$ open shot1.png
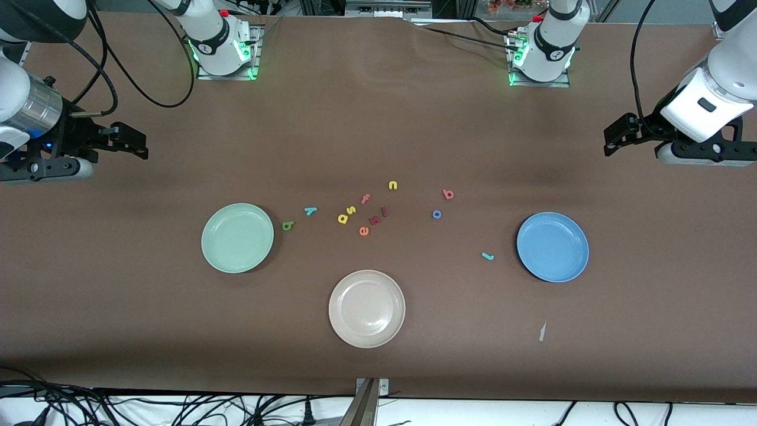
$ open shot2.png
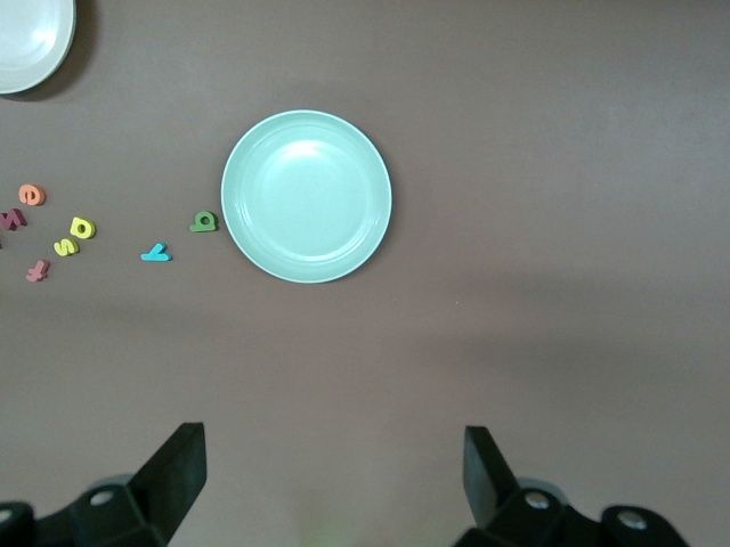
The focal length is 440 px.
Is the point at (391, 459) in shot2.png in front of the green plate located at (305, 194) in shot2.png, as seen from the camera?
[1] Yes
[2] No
2
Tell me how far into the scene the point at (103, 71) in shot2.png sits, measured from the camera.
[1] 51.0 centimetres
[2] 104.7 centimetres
1
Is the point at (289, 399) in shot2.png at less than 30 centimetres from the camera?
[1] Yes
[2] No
2
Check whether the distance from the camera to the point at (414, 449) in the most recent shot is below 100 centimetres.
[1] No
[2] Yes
2
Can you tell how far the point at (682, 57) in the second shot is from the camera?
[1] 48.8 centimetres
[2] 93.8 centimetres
1
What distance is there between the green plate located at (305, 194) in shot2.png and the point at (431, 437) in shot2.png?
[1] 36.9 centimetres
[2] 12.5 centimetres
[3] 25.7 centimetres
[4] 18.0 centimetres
1
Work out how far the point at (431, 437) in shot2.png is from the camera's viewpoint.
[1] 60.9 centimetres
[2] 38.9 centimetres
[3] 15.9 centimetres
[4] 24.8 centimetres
1
